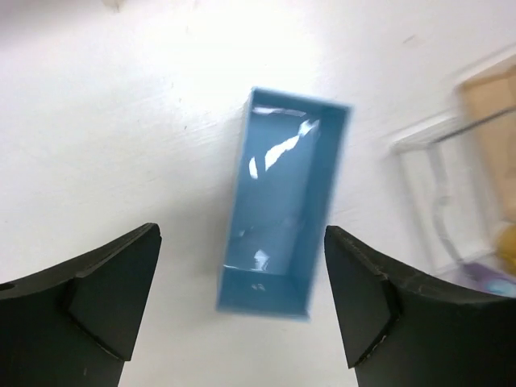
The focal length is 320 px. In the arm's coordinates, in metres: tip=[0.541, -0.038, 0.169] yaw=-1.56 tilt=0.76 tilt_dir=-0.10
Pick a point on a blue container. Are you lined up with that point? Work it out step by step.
Blue container: pixel (289, 160)
Going straight down, the gripper lands at: (230, 193)
Error right in the image ~ 0.055 m
Error up in the image ~ 0.031 m
Image right, in the arm's axes = (cos(yaw), sin(yaw)) = (cos(-1.56), sin(-1.56)) = (0.011, -1.000)
Image up, in the arm's axes = (-sin(yaw), cos(yaw)) = (1.000, 0.011)
Move = error right * image right + error up * image up = 0.055 * (0.011, -1.000) + 0.031 * (1.000, 0.011) = (0.032, -0.055) m
Goal = tip + move = (0.541, -0.038) + (0.032, -0.055) = (0.573, -0.093) m
Length of the move = sqrt(0.032**2 + (-0.055)**2) = 0.064 m
Lined up (within 0.02 m)? 0.064 >= 0.02, so no
